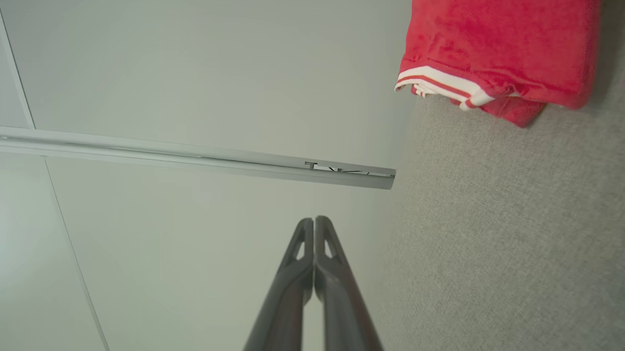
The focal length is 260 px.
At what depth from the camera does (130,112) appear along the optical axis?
0.697 metres

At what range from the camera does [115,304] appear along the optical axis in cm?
89.8

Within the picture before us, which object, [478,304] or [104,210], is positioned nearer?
[478,304]

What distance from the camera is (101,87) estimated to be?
2.211 ft

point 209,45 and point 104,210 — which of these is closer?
point 209,45

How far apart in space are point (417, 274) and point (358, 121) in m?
0.494

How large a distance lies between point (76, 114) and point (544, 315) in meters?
0.989

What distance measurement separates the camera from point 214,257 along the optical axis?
0.848m

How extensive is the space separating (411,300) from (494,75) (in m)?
0.231

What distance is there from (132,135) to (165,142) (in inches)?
3.66

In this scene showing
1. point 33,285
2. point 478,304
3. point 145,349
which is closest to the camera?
point 478,304

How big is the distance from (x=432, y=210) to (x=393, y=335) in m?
0.170

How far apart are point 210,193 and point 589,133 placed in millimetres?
789

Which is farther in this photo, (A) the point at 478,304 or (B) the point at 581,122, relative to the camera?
(A) the point at 478,304

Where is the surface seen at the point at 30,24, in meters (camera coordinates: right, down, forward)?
(-0.690, -0.372, 0.619)

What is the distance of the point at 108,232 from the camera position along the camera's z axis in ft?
2.621

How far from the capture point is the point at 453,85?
0.663ft

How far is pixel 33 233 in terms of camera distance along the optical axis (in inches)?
31.25

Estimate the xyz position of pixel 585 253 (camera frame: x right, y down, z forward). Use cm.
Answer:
(13.7, 3.9, 12.4)

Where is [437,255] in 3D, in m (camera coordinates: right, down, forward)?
(0.121, 0.078, 0.247)

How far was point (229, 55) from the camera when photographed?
25.73 inches

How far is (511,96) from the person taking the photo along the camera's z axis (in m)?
0.170

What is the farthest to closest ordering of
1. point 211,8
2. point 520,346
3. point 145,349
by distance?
point 145,349 → point 211,8 → point 520,346
